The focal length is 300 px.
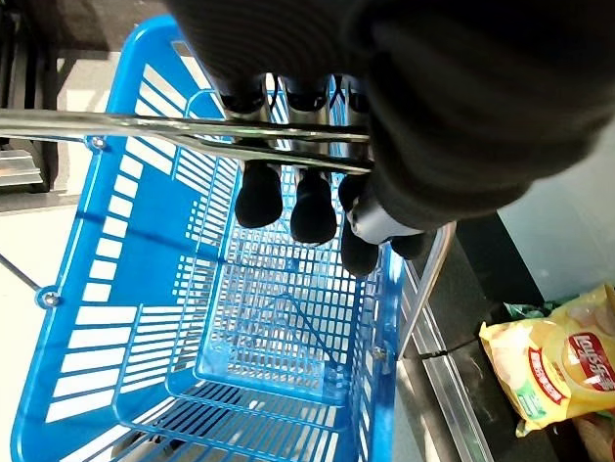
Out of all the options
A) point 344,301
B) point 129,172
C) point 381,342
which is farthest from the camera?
point 344,301

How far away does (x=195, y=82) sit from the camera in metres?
0.324

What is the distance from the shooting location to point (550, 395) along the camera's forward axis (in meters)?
0.468

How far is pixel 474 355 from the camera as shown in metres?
0.537

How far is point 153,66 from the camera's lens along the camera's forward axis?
0.284 metres

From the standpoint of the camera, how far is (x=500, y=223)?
25.36 inches

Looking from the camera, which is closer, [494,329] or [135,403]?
[135,403]

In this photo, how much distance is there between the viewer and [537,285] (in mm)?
609

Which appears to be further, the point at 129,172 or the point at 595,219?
the point at 595,219

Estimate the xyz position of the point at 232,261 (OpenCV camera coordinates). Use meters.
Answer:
(-0.112, 0.046, 0.455)

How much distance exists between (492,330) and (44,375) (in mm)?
613

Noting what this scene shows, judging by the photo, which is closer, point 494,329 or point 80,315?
point 80,315

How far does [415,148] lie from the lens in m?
0.061

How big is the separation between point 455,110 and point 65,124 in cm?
13.1

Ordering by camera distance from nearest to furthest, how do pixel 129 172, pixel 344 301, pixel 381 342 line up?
pixel 381 342, pixel 129 172, pixel 344 301

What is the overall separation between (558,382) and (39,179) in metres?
1.072

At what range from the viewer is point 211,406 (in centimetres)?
35.2

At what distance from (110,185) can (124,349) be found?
0.154 m

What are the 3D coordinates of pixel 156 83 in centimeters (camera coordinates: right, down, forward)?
(-13.6, -13.3, 28.8)

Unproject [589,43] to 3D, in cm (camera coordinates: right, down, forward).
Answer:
(3.7, -2.5, 4.0)

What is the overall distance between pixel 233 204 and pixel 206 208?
5.9 centimetres

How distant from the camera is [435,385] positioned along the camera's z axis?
55.0 cm

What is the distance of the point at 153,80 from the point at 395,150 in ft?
0.958
